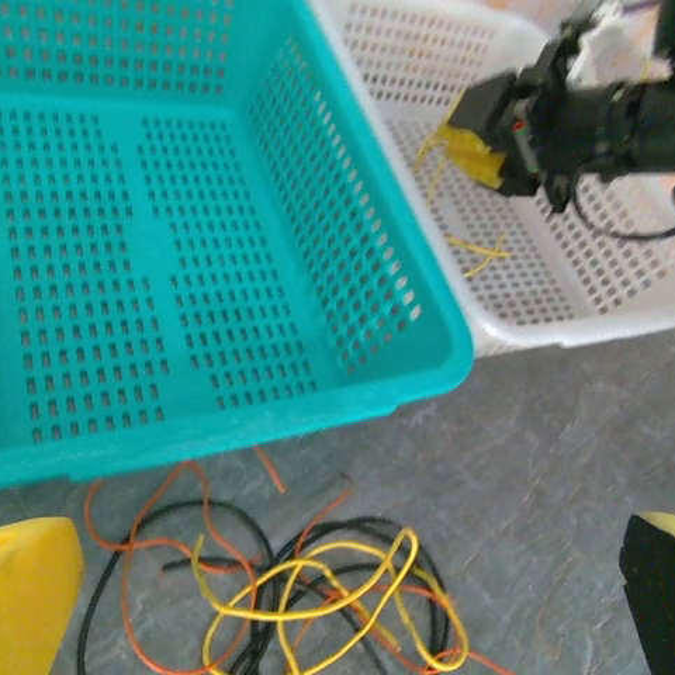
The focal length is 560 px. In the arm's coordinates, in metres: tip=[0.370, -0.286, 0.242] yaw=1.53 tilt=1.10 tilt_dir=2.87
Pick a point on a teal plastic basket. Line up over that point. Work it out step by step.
Teal plastic basket: at (170, 260)
Where the gripper would land: (168, 651)
Error right in the picture ≈ -0.038 m
Error up in the picture ≈ 0.229 m
Picture right, in the arm's axes = (cos(yaw), sin(yaw)) = (cos(1.53), sin(1.53)) = (0.041, 0.999)
Picture up, in the arm's axes = (-sin(yaw), cos(yaw)) = (-0.999, 0.041)
Move = error right * picture right + error up * picture up = -0.038 * (0.041, 0.999) + 0.229 * (-0.999, 0.041) = (-0.230, -0.029) m
Target = tip + move = (0.370, -0.286) + (-0.230, -0.029) = (0.140, -0.315) m
Distance to move = sqrt((-0.230)^2 + (-0.029)^2) = 0.232 m
Already lined up (within 0.02 m)? 0.232 >= 0.02, so no
